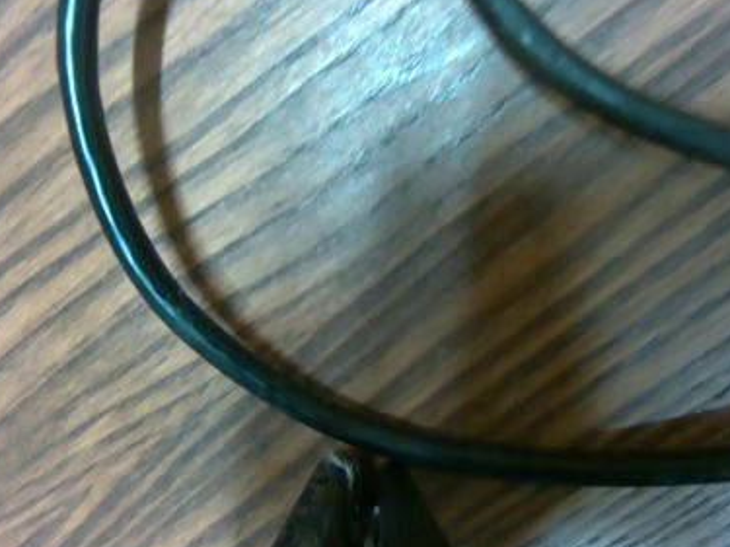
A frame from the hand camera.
Depth reading at the point at (18, 401)?
(a) 0.06 m (b) 0.03 m (c) 0.11 m
c
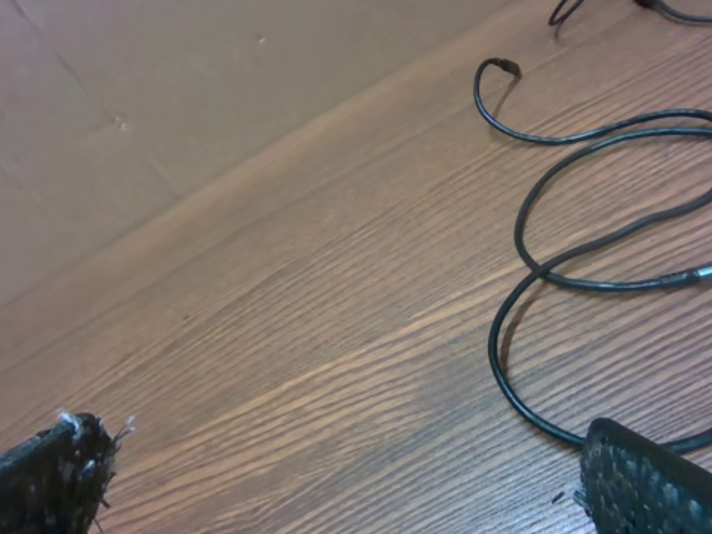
Depth reading at the point at (543, 500)?
(a) 0.65 m (b) 0.12 m (c) 0.37 m (d) 0.21 m
d
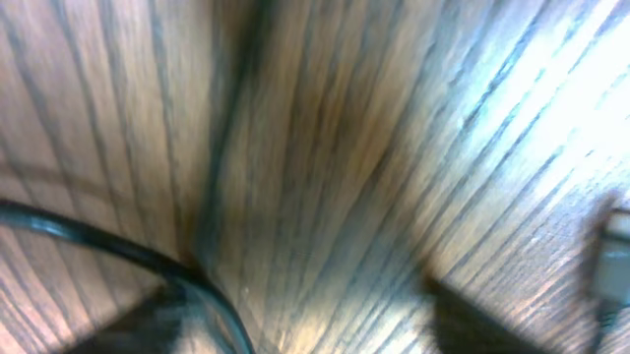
Depth reading at the point at (315, 127)?
(a) 0.31 m (b) 0.07 m (c) 0.15 m (d) 0.03 m
b
